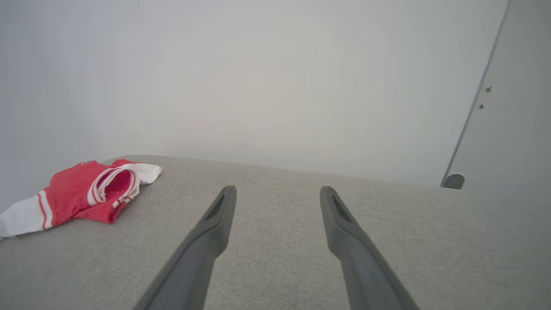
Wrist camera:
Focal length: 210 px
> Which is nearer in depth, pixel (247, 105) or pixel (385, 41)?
Pixel (385, 41).
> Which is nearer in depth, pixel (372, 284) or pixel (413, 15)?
Pixel (372, 284).
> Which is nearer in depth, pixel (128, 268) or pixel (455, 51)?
Pixel (128, 268).
